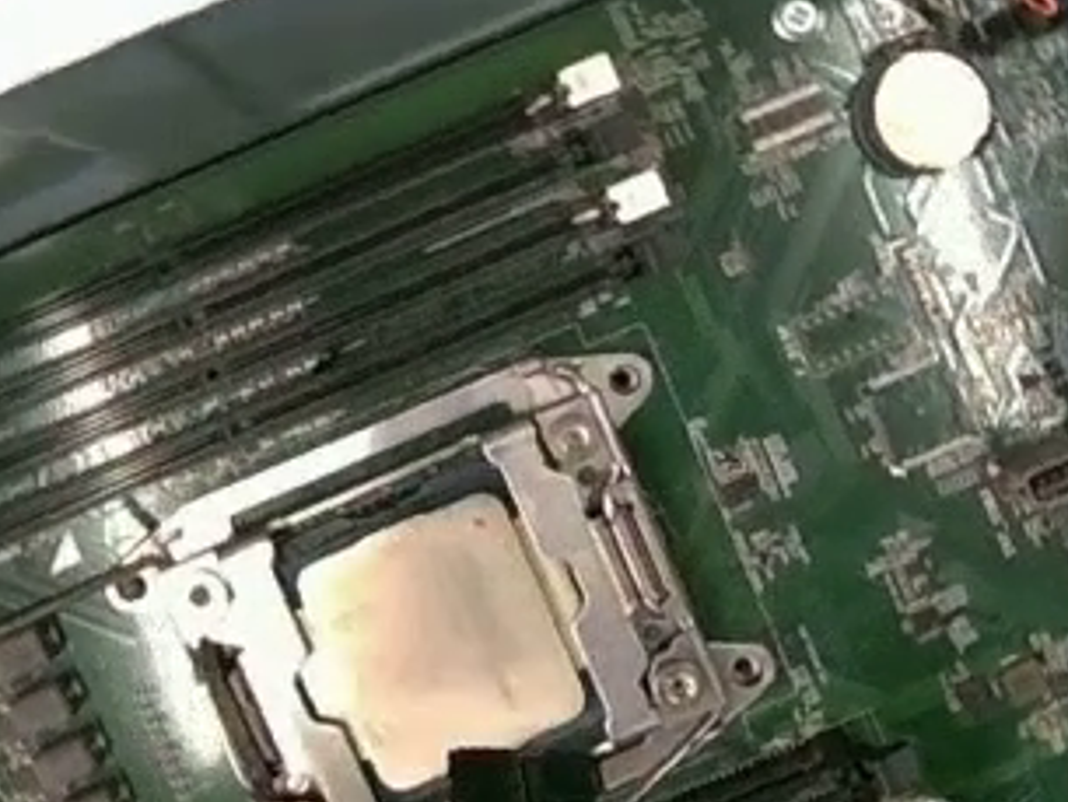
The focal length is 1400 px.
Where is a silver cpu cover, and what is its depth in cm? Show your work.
Position in the image: (446, 579)
Edge pixels: (225, 721), (659, 542)
Size in pixels = sqrt((659 - 225)^2 + (721 - 542)^2) = 469 px
Actual size ≈ 8.2 cm
Depth = focal length * actual size / size in pixels = 1400 * 8.2 / 469 = 24.5 cm
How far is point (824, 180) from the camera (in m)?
0.243
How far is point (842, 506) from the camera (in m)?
0.244
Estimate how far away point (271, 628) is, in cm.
23.7
